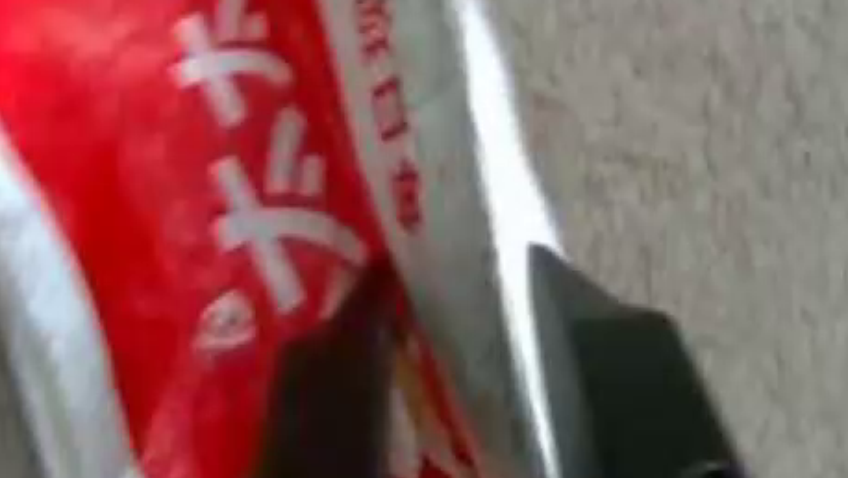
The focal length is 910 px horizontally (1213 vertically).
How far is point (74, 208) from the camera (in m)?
0.131
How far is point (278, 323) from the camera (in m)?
0.133
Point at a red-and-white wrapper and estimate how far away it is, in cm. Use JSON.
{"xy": [189, 56], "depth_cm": 14.1}
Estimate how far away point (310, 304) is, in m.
0.133
